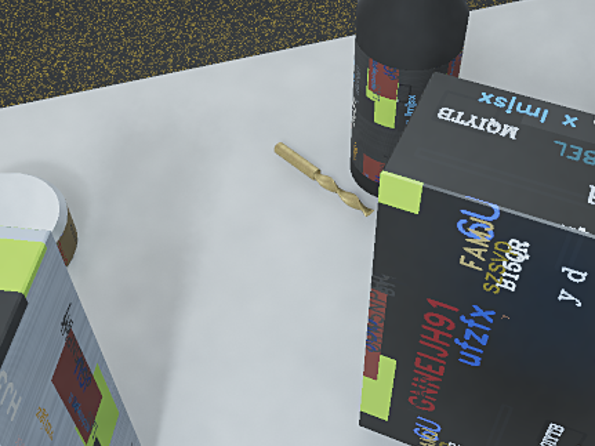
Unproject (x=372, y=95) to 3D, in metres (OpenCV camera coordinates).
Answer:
(0.046, -0.078, 0.490)

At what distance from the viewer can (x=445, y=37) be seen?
1.479 ft

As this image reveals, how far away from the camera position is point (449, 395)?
376 mm

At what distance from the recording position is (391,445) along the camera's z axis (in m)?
0.43

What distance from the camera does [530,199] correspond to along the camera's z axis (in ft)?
0.90

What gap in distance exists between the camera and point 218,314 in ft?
1.61

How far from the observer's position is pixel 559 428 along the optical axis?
356 millimetres

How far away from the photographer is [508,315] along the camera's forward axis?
1.024 ft

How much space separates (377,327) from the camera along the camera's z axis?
0.36m

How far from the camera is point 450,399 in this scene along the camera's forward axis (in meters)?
0.38
